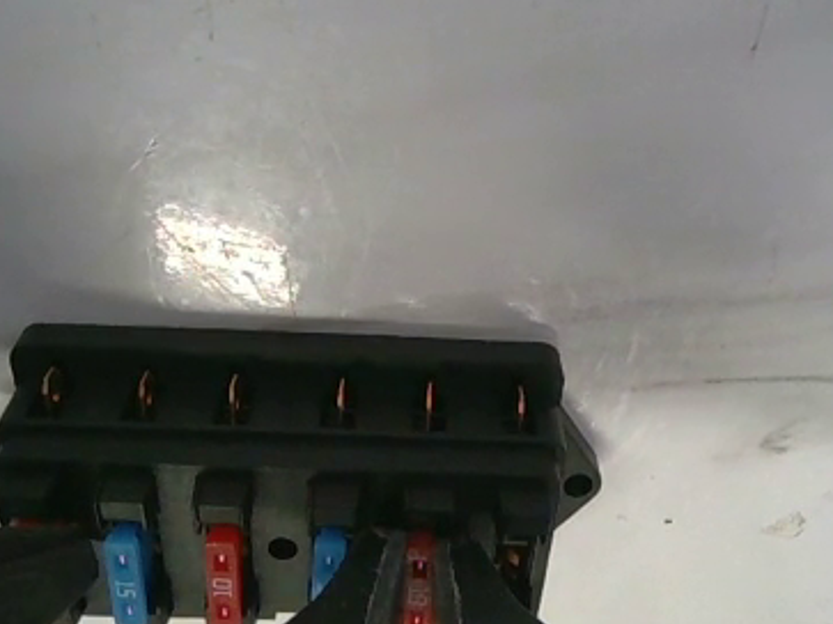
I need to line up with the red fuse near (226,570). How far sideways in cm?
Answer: left by 2.8
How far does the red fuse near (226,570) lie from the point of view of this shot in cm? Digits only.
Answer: 14.5
